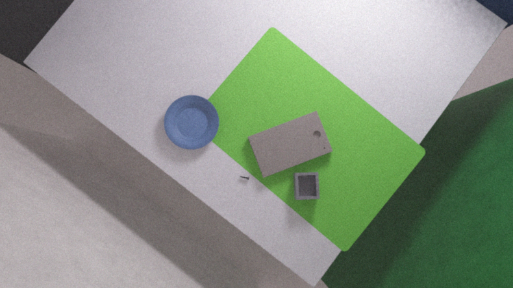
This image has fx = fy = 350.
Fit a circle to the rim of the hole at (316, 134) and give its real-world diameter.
Approx. 2.3 cm.
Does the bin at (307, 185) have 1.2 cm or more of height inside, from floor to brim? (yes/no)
Yes.
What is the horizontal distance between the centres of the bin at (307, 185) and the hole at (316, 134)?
Approx. 15.4 cm.
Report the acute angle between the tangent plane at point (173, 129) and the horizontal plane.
Approx. 26 degrees.
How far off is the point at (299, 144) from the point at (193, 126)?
Approx. 31.7 cm.
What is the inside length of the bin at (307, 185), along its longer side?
Approx. 6.0 cm.
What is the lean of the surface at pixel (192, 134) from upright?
Approx. 89 degrees.
